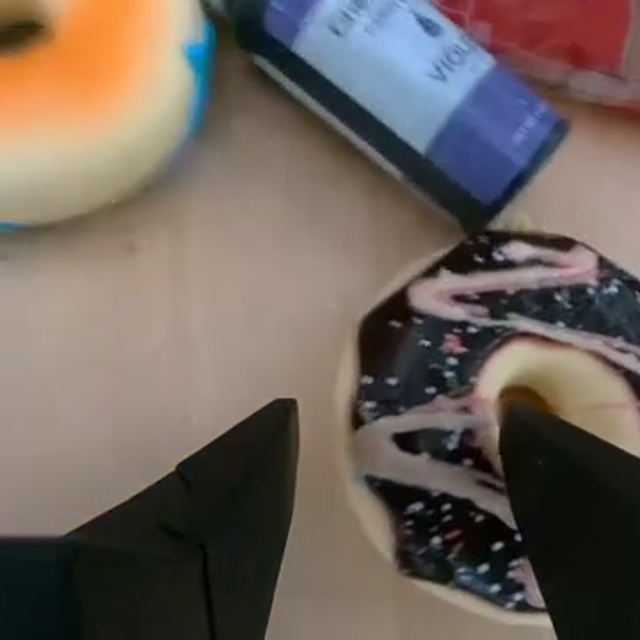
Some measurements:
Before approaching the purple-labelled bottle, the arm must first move 0.2 inches left and 2.6 inches up.
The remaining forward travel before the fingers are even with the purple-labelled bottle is 1.5 inches.
